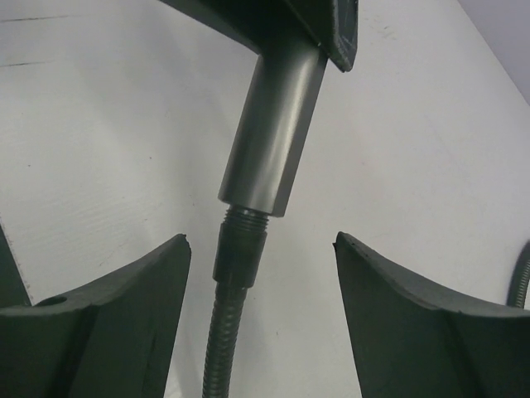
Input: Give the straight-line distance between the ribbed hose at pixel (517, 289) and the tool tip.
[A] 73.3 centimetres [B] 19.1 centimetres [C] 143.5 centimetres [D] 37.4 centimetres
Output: D
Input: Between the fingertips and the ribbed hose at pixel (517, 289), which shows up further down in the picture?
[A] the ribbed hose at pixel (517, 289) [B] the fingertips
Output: A
